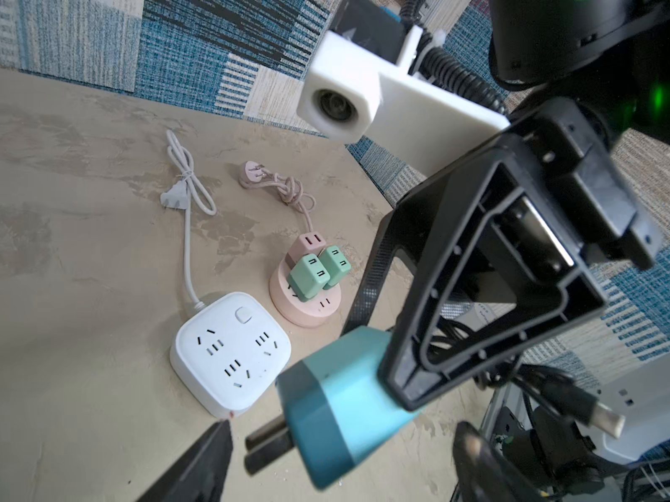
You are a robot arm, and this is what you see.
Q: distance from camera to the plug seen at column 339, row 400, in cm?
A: 8.5 cm
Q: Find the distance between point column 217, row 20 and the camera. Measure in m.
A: 0.481 m
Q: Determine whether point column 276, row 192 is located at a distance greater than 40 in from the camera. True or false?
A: false
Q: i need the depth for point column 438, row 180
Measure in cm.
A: 12.2 cm
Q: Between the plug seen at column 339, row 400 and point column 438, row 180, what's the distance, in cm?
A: 9.1 cm
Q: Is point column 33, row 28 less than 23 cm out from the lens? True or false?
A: false
